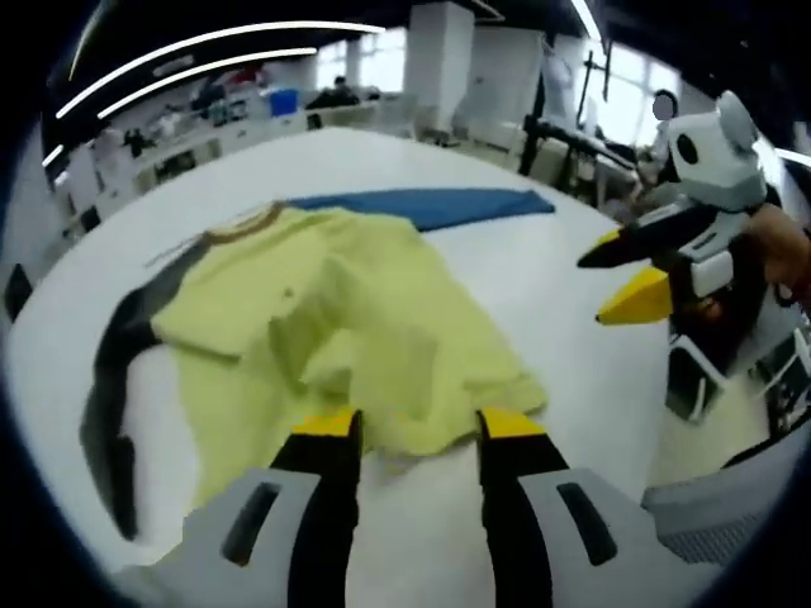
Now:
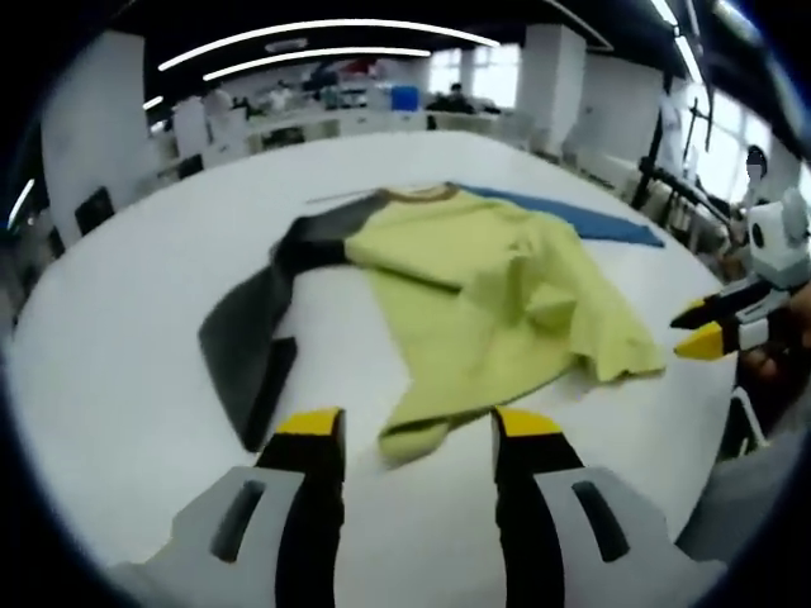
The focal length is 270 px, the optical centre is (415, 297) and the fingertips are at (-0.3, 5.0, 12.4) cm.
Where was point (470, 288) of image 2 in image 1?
[246, 355]
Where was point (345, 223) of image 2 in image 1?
[164, 290]
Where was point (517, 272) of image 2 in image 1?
[279, 334]
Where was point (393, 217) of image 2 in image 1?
[206, 269]
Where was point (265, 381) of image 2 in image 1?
[113, 485]
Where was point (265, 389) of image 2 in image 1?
[116, 491]
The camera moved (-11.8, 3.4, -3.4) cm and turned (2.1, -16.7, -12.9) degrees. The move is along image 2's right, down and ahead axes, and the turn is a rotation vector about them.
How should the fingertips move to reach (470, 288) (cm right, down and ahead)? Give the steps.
Match in image 1: (246, 355)
Lens distortion: too large to triangulate
Depth by eye ≈ 22.4 cm
Right of the camera = (x - centre x) * depth / focal length = (470 - 415) * 22.4 / 270 = 4.6 cm
Down from the camera = (y - centre y) * depth / focal length = (288 - 297) * 22.4 / 270 = -0.7 cm
Offset = (right, down, depth) - fingertips = (4.6, -0.7, 22.4) - (-0.3, 5.0, 12.4) = (4.9, -5.7, 10.0) cm
Between the fingers? no
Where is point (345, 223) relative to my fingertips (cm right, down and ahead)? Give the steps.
Match in image 1: (164, 290)
Lens distortion: too large to triangulate
Depth by eye ≈ 30.4 cm
Right of the camera ≈ -8.3 cm
Down from the camera ≈ -8.8 cm
Offset = (right, down, depth) - fingertips = (-8.3, -8.8, 30.4) - (-0.3, 5.0, 12.4) = (-8.0, -13.8, 18.0) cm
Between the fingers? no
